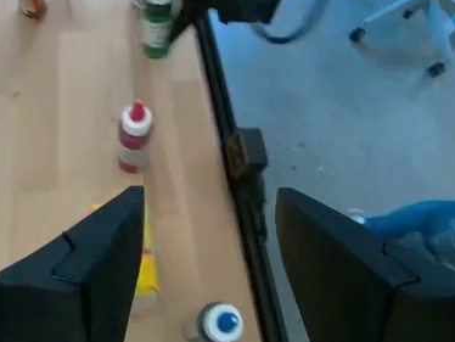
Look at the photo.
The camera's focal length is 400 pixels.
Q: Which way, left or right, should the white cap @ column 135, row 125 be pushed, as seen from the camera, to bring it to the middle of the picture?
A: right
Q: Of two statements, 'the white cap @ column 135, row 125 is left of the centre' and 'the white cap @ column 135, row 125 is right of the centre', which is false, the second or the first?
A: the second
